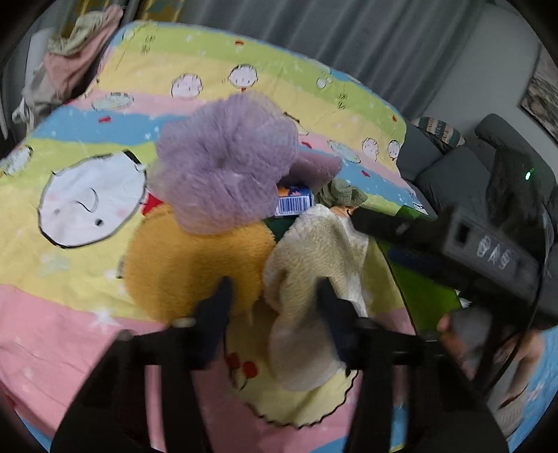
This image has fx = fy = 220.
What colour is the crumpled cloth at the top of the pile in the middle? It is a dusty purple.
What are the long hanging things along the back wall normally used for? Curtains are normally used to cover windows and block out light.
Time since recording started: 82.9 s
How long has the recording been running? The recording has been running for 82.9 seconds.
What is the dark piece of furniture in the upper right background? A sofa
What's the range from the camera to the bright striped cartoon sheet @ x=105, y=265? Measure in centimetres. About 13.8 centimetres.
